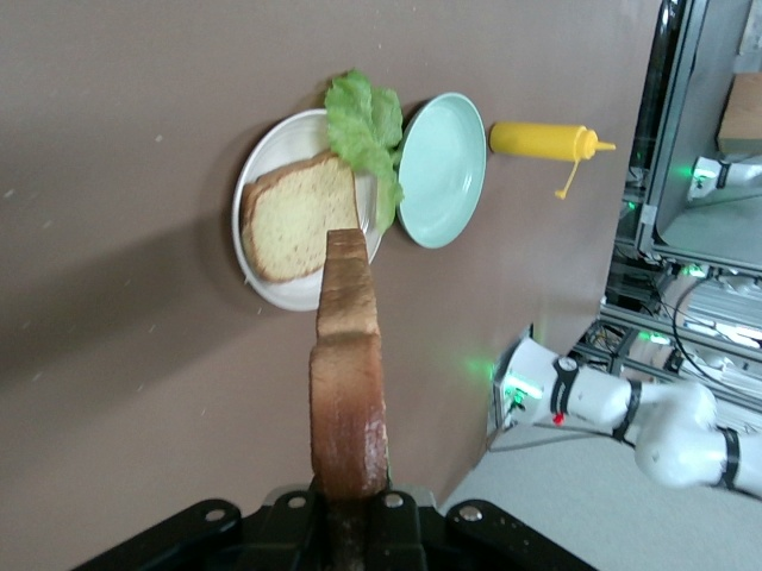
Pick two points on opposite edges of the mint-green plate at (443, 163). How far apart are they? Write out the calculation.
True span ~ 20.2 cm
Edges: (431, 248), (452, 93)
Span in pixels = sqrt((452 - 431)**2 + (248 - 93)**2) = 156 px
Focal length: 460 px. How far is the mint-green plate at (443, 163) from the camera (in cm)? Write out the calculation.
Depth = focal length * true span / span in pixels = 460 * 20.2 / 156 = 59.6 cm
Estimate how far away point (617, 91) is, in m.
1.16
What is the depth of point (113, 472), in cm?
40.0
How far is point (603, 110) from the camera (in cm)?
111.0
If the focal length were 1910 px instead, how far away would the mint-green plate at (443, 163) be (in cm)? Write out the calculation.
Depth = focal length * true span / span in pixels = 1910 * 20.2 / 156 = 247.3 cm
